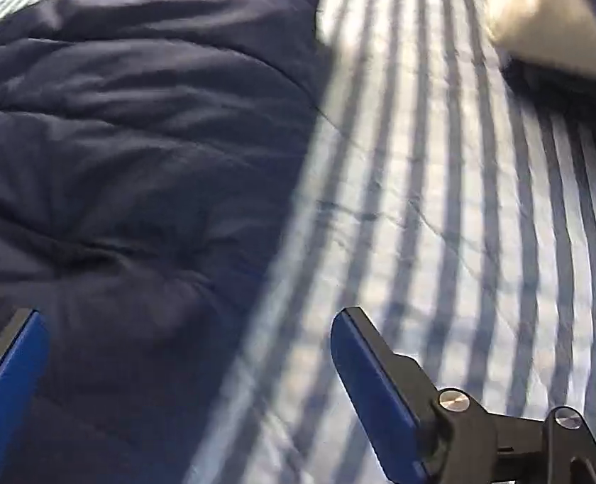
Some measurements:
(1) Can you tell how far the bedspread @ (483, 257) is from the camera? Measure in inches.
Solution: 7.1 inches
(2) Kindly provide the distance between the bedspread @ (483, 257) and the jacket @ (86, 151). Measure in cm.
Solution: 17.8 centimeters
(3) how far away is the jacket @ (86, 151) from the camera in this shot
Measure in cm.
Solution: 16.6 centimeters
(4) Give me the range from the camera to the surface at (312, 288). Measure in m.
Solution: 0.178 meters
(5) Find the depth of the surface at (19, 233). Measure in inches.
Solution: 6.0 inches
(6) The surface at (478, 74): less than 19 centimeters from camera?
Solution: no
